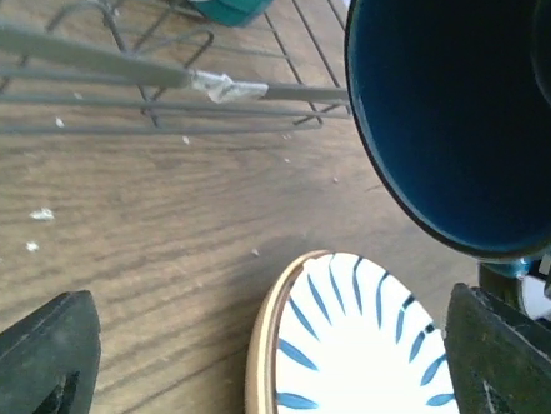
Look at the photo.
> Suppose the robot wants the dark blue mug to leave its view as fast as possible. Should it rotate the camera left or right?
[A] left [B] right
A
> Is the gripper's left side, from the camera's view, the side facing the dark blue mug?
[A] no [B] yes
A
